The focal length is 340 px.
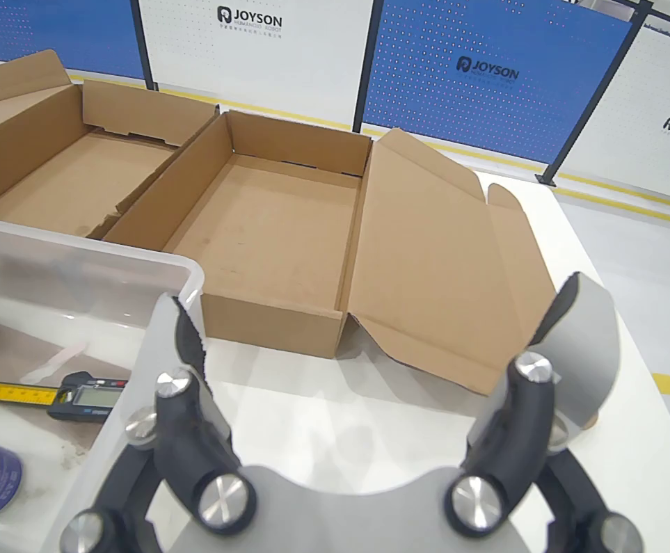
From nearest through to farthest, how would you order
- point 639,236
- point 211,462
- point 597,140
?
point 211,462
point 639,236
point 597,140

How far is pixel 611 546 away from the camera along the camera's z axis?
5.4 centimetres

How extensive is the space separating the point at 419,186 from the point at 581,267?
0.254m

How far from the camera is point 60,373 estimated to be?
0.268 meters

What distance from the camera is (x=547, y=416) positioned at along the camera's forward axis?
2.72 inches

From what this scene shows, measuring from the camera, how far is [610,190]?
2.311 meters

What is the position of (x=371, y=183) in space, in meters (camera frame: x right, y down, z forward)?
(0.042, -0.108, 0.385)

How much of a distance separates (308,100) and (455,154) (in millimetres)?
1110

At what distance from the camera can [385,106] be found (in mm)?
2263

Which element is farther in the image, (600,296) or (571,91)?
(571,91)

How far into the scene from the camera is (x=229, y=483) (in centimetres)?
5.9

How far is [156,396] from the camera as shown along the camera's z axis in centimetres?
7.9

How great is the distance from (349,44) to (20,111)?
6.862 feet

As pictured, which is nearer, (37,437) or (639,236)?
(37,437)

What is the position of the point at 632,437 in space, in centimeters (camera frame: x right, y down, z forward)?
(27.6, 15.0, 27.9)

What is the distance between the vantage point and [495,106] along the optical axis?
212.3 centimetres

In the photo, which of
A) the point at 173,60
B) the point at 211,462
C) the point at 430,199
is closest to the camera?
the point at 211,462

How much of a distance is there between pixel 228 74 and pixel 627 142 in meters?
2.780

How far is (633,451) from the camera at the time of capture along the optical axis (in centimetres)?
27.0

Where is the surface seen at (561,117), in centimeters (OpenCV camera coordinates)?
(150.7, -105.8, 207.8)

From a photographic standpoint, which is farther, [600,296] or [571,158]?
[571,158]

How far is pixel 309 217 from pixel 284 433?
26.5cm

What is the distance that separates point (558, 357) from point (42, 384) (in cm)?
34.2
